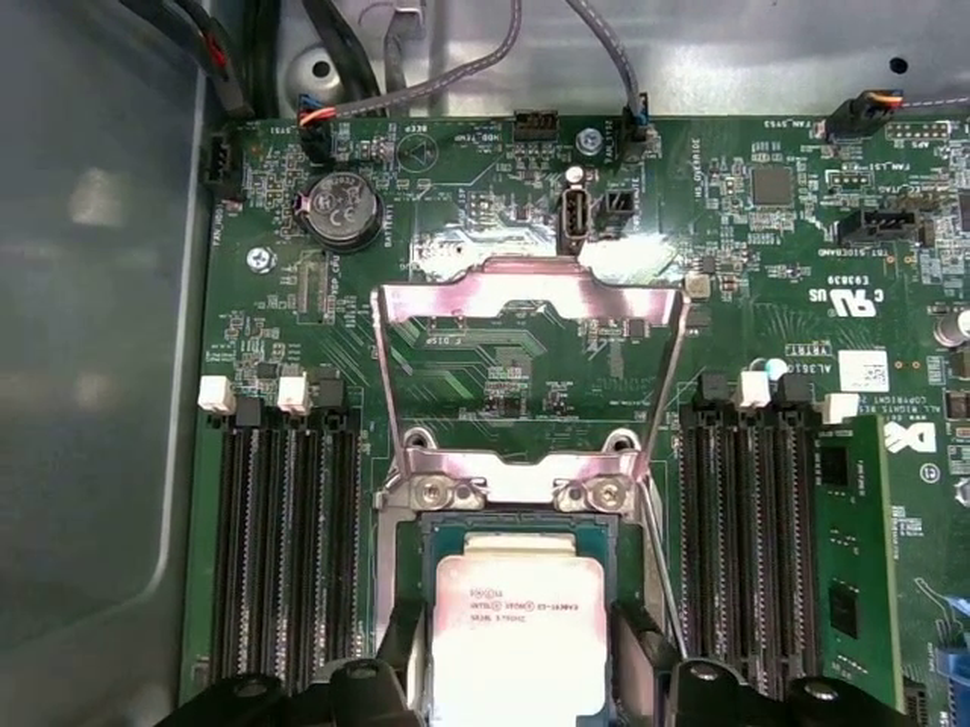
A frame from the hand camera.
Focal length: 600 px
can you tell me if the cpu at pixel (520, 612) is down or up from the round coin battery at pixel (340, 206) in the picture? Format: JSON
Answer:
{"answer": "down"}
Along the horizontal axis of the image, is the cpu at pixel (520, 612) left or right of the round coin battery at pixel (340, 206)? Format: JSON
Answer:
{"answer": "right"}
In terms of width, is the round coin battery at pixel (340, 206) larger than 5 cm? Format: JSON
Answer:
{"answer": false}
